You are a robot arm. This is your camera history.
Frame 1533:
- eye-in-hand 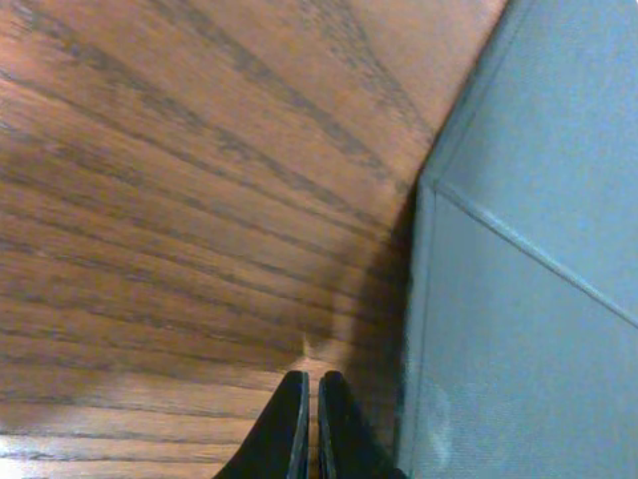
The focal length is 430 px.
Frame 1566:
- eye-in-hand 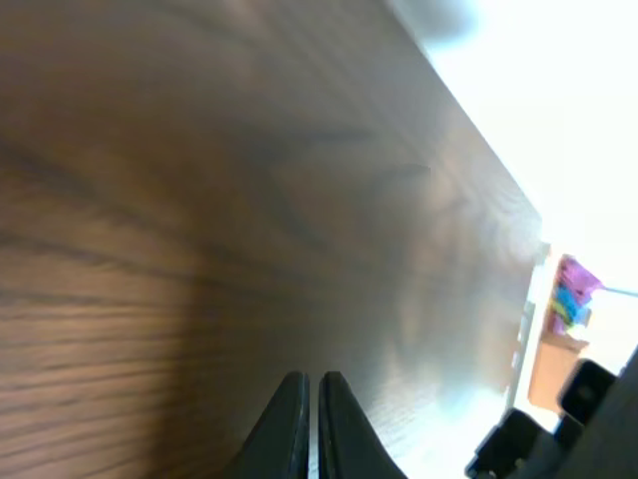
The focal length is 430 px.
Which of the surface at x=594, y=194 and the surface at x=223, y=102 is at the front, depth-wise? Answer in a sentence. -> Of the surface at x=594, y=194 and the surface at x=223, y=102, the shallower in depth is the surface at x=223, y=102.
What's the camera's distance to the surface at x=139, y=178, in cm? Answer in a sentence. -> The z-distance from the camera to the surface at x=139, y=178 is 13.1 centimeters.
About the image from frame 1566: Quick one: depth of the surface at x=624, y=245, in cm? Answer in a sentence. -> The distance between the lens and the surface at x=624, y=245 is 105.2 centimeters.
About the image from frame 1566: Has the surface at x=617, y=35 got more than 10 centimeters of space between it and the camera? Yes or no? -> Yes.
